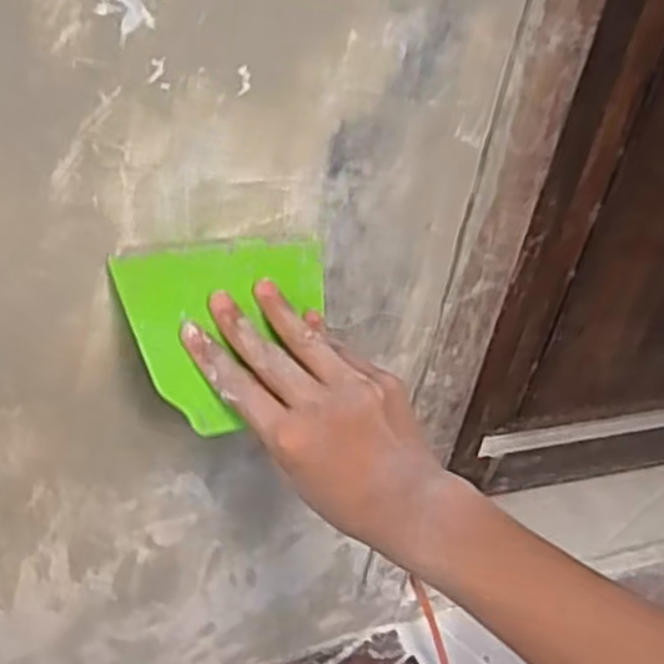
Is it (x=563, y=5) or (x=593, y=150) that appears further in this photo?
(x=593, y=150)

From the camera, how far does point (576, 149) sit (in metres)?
0.71

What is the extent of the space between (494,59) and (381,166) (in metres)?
0.08

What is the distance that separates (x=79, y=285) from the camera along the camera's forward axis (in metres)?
0.44

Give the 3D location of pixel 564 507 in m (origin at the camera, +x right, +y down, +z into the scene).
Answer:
(0.270, 0.212, 1.013)

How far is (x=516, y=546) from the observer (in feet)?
1.32

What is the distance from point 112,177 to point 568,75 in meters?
0.28

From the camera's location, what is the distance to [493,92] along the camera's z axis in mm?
508

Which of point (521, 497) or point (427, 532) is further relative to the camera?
point (521, 497)

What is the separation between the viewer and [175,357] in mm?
443

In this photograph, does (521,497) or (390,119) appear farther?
(521,497)

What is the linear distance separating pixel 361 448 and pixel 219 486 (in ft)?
0.69

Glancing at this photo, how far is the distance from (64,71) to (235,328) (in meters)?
0.15

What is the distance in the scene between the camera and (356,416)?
1.329ft

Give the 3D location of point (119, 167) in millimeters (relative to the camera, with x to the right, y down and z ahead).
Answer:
(-108, -81, 415)

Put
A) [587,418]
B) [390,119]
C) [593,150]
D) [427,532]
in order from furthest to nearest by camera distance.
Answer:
[587,418], [593,150], [390,119], [427,532]

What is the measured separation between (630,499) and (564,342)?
11.02 inches

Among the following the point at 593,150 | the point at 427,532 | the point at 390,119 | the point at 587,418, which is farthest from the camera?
the point at 587,418

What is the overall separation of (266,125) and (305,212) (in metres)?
0.06

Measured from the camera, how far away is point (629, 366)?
929 mm

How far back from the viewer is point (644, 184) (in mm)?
765

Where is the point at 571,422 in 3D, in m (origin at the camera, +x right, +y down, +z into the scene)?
(0.256, 0.104, 0.949)

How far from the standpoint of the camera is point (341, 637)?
2.695ft
